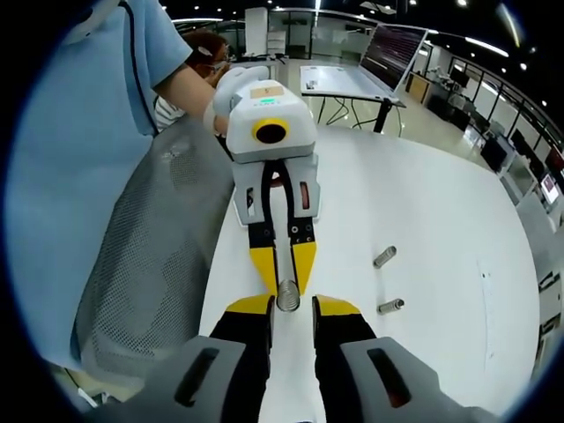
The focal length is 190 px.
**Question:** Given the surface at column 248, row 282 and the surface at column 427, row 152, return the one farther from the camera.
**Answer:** The surface at column 427, row 152.

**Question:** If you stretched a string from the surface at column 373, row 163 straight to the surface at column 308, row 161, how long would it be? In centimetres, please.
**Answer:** 33 cm.

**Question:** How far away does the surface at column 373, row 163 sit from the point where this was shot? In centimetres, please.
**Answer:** 42 cm.

